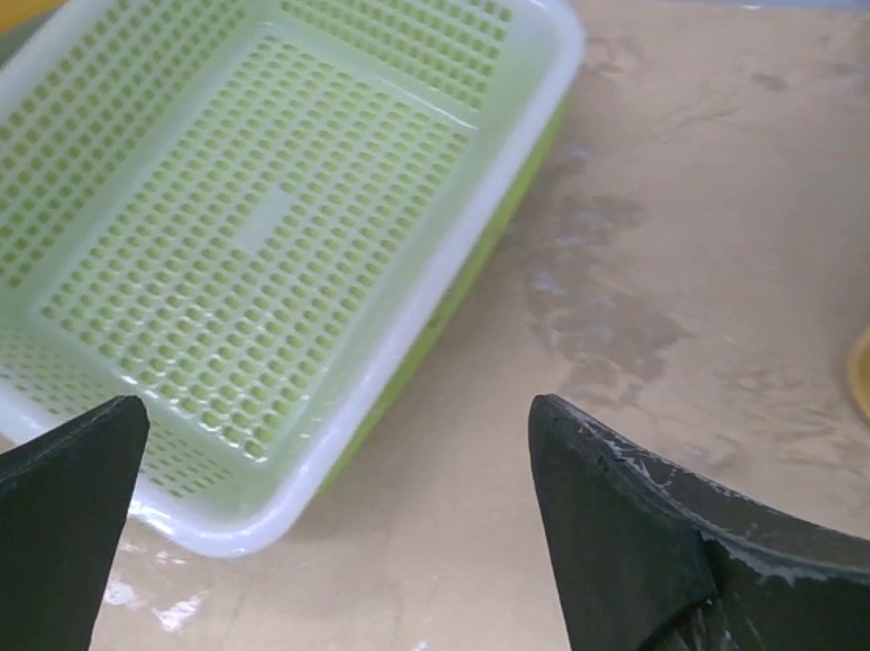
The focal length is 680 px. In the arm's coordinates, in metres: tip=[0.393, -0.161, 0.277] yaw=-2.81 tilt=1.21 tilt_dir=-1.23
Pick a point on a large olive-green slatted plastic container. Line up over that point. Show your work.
Large olive-green slatted plastic container: pixel (196, 220)
Spot straight below the gripper: (370, 502)
Error right in the picture ~ -0.116 m
Error up in the picture ~ 0.179 m
Picture right, in the arm's axes = (cos(yaw), sin(yaw)) = (cos(-2.81), sin(-2.81)) = (-0.946, -0.326)
Picture up, in the arm's axes = (-sin(yaw), cos(yaw)) = (0.326, -0.946)
Move = error right * picture right + error up * picture up = -0.116 * (-0.946, -0.326) + 0.179 * (0.326, -0.946) = (0.168, -0.132) m
New position = tip + move = (0.393, -0.161) + (0.168, -0.132) = (0.561, -0.293) m
Distance to move = sqrt(0.168**2 + (-0.132)**2) = 0.214 m
Lined up to begin with (within 0.02 m)? 0.214 >= 0.02, so no
